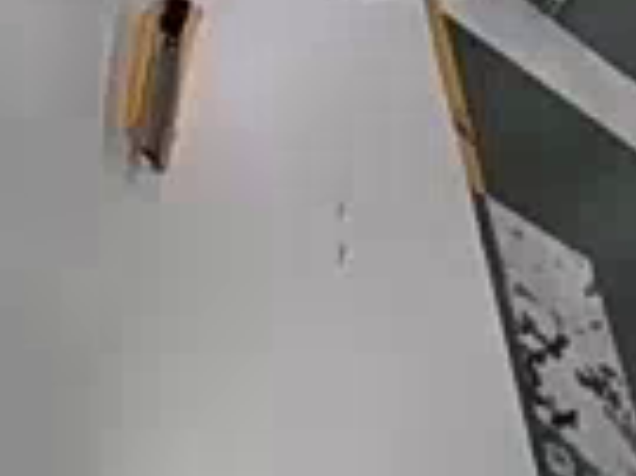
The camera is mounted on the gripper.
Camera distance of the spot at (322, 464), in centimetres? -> 48.0 cm
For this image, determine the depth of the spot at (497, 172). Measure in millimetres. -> 2713 mm
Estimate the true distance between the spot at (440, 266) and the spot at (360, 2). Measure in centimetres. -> 26.1 cm
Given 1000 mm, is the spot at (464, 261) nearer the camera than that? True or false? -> true
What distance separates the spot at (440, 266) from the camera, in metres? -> 0.663 m
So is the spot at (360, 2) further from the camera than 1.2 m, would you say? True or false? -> false
